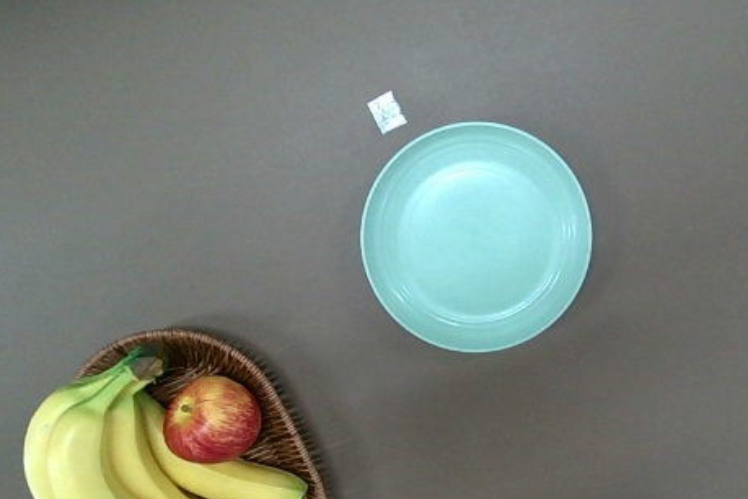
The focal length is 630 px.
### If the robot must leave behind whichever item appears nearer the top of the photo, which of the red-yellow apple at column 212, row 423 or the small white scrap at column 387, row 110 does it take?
the red-yellow apple

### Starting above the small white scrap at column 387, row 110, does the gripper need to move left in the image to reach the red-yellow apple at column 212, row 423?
yes

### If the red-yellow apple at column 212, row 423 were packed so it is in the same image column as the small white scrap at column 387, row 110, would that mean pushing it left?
no

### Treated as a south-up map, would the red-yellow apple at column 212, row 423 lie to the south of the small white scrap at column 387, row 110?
no

